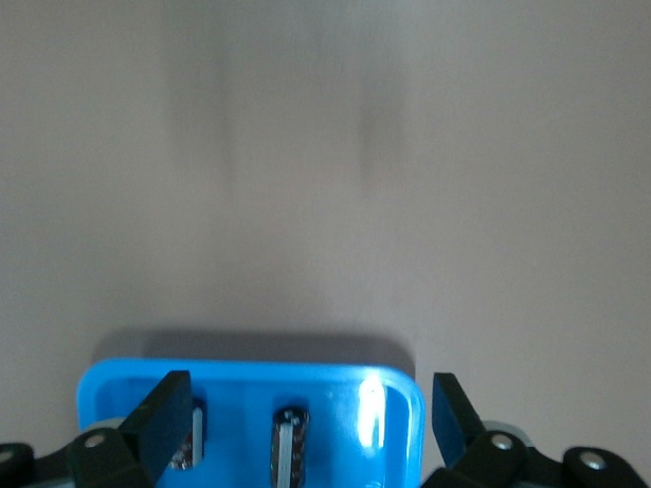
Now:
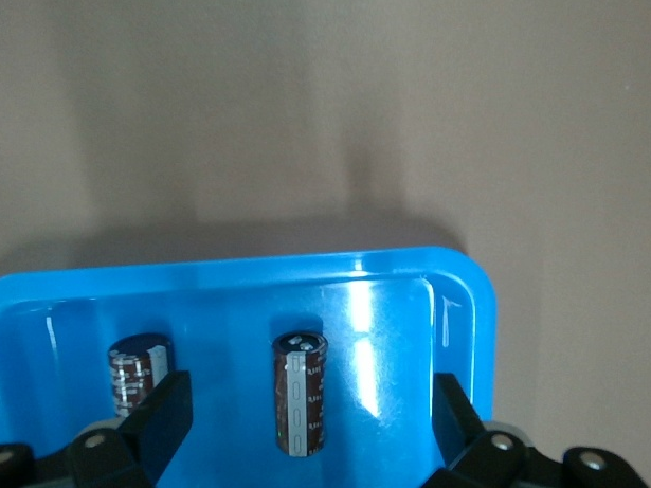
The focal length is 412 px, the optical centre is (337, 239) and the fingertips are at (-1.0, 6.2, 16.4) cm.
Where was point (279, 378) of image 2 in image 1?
[275, 439]
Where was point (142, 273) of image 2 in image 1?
[192, 365]
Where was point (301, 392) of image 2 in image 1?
[288, 451]
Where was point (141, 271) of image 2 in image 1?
[191, 364]
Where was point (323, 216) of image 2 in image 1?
[319, 334]
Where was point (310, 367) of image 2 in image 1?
[295, 436]
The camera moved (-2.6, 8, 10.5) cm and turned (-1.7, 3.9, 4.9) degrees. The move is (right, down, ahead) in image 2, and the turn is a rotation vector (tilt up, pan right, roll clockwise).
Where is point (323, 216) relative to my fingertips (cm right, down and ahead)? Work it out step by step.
Match in image 1: (319, 334)
Lens distortion: small
With the camera's turn undone = (319, 334) rotated by (1.7, -3.9, -4.9) degrees = (299, 324)
Parallax in y = 324 - 216 = 108 px
Pixels from centre = 324 - 239 = 85 px
Depth = (focal length × move down - pixels from centre × move ahead) / parallax = (412 × 8 - 85 × 10.5) / 108 = (3296 - 892.5) / 108 = 2403.5 / 108 = 22.3 cm
Right of the camera = (x - centre x) × depth / focal length = (323 - 337) × 22.3 / 412 = -0.8 cm
Down from the camera = (y - centre y) × depth / focal length = (216 - 239) × 22.3 / 412 = -1.2 cm
Offset = (right, down, depth) - fingertips = (-0.8, -1.2, 22.3) - (-1.0, 6.2, 16.4) = (0.2, -7.4, 5.9) cm
If I closed now, would that point be between the fingertips? no
